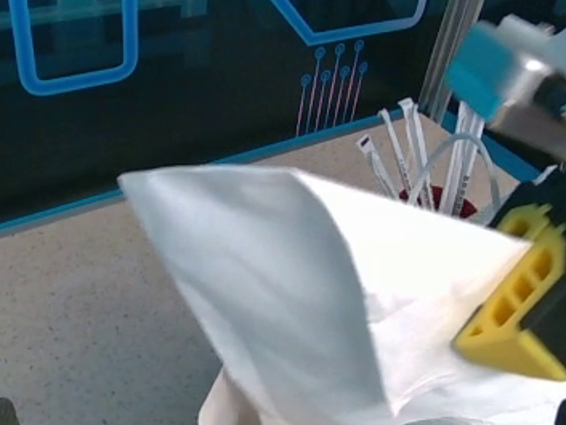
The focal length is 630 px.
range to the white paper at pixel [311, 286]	9.0 inches.
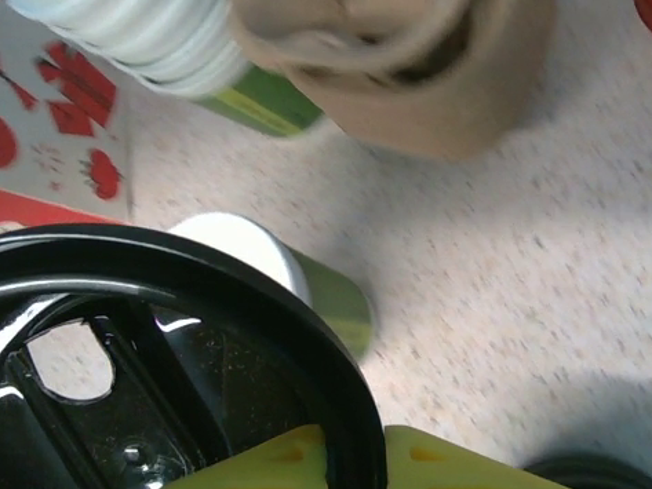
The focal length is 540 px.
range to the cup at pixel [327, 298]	9.4 inches.
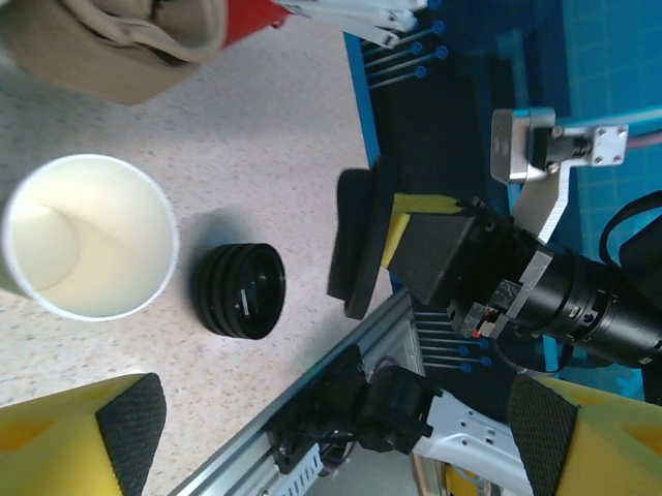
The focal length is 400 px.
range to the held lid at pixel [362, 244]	7.4 inches.
